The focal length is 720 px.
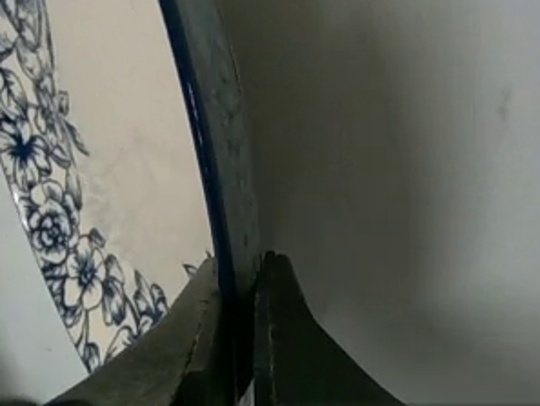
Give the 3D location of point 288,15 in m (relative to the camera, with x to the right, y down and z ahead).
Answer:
(0.004, -0.045, 0.173)

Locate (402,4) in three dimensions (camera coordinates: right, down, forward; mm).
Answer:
(27, -40, 144)

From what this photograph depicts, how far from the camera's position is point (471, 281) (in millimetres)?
144

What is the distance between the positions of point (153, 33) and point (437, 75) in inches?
2.67

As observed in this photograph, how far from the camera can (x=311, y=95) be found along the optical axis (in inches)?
6.72

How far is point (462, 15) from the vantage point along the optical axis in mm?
135

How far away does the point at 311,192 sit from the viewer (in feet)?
0.58

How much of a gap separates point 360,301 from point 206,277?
0.05m

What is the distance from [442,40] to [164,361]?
0.09 metres

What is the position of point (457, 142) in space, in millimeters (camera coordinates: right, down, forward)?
(37, -12, 141)

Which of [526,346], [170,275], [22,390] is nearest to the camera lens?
[526,346]

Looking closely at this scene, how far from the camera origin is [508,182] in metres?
0.13

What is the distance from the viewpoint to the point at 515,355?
0.14 metres

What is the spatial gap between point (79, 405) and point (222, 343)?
26 millimetres

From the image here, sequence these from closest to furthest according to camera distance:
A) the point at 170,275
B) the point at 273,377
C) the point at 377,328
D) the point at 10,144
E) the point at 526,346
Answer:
the point at 273,377
the point at 526,346
the point at 377,328
the point at 170,275
the point at 10,144

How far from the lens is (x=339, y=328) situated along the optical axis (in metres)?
0.18

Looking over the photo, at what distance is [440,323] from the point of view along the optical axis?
15.1 cm

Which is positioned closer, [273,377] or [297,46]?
[273,377]

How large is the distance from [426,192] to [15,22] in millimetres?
146

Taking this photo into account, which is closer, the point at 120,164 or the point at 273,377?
the point at 273,377

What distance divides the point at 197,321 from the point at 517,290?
2.54 inches

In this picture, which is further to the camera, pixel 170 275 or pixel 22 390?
pixel 22 390

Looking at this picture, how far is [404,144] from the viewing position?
15.2 cm
